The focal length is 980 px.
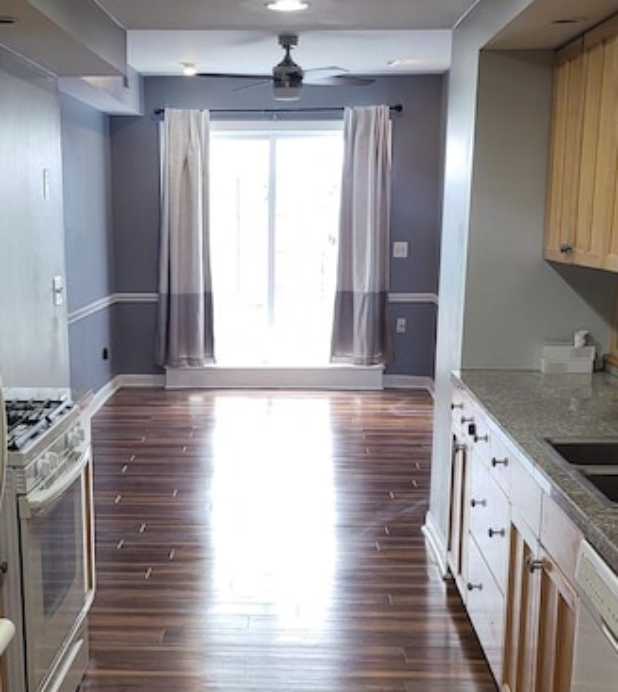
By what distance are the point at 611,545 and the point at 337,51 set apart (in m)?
5.56

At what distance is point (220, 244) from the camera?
350 inches

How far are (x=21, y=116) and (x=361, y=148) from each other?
4.49 m

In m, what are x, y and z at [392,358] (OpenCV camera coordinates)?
(0.73, 0.12, 8.83)

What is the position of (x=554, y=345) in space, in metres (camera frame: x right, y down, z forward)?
(1.01, 0.00, 4.14)

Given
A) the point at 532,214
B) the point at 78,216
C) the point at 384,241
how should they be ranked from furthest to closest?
the point at 384,241 → the point at 78,216 → the point at 532,214

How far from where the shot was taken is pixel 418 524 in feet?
16.6

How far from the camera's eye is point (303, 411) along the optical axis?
782 centimetres

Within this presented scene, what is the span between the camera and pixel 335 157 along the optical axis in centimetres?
879

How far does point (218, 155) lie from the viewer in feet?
28.9

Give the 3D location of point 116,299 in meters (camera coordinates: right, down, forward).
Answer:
(-1.71, -0.40, 8.63)

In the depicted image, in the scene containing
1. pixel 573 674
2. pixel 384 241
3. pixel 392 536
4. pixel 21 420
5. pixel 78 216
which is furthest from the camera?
pixel 384 241

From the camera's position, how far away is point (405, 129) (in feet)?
28.1

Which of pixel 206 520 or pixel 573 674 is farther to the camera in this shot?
pixel 206 520

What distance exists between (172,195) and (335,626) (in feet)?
17.7

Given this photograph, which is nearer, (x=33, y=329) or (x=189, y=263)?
(x=33, y=329)

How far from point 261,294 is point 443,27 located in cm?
462

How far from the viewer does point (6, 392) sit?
376 centimetres

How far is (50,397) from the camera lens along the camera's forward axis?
11.2ft

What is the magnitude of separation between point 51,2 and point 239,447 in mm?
3810

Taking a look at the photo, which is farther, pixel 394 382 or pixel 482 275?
pixel 394 382

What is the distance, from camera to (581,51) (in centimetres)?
371

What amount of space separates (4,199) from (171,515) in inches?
75.7
